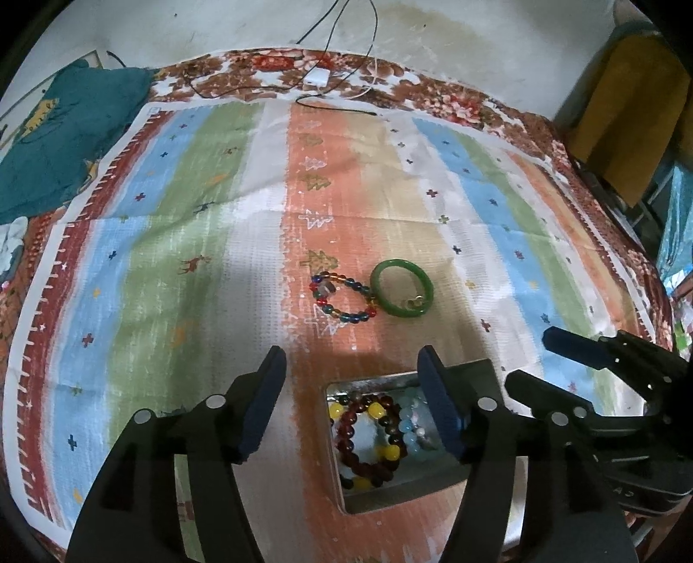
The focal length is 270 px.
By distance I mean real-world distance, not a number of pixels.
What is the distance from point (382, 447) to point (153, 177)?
1.548 ft

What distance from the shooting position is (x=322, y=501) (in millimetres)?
160

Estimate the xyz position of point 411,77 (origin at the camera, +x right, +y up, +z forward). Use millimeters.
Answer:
(204, 709, 686)

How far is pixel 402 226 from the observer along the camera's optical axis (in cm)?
34.7

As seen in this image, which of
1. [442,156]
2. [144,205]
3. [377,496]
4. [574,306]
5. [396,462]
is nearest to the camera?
[377,496]

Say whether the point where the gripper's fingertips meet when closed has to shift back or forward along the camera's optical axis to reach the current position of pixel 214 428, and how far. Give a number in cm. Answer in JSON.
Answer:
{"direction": "back", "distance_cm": 6.7}

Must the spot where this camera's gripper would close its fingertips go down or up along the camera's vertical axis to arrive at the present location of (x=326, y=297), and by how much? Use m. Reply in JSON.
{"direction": "up", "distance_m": 0.023}

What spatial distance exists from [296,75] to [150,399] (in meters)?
0.836

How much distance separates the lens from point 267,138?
1.315 feet

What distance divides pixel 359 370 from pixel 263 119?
0.495 metres

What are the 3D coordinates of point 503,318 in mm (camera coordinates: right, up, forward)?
(195, -42, 301)

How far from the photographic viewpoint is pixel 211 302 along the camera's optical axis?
0.766 ft

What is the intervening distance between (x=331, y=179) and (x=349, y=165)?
5.7cm

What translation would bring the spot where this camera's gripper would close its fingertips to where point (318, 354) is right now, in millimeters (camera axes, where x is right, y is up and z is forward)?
(-29, -27, 102)

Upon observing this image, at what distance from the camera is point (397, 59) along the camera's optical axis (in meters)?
0.688

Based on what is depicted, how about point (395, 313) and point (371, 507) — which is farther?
point (395, 313)

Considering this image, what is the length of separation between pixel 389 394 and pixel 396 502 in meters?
0.103

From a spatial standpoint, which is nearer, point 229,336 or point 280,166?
point 229,336

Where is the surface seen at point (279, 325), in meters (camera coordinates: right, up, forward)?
(-0.066, -0.036, 0.238)

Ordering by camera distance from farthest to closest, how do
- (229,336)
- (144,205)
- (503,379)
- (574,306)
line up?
(574,306)
(144,205)
(503,379)
(229,336)

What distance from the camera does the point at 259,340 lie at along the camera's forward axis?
225 mm

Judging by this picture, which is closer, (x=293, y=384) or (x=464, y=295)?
(x=293, y=384)

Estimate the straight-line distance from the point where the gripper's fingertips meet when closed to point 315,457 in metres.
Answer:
0.118

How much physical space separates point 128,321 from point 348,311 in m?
0.232

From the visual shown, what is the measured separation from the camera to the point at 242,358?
0.695 ft

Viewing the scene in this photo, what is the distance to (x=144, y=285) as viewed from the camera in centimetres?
22.3

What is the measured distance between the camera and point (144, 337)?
19.5 cm
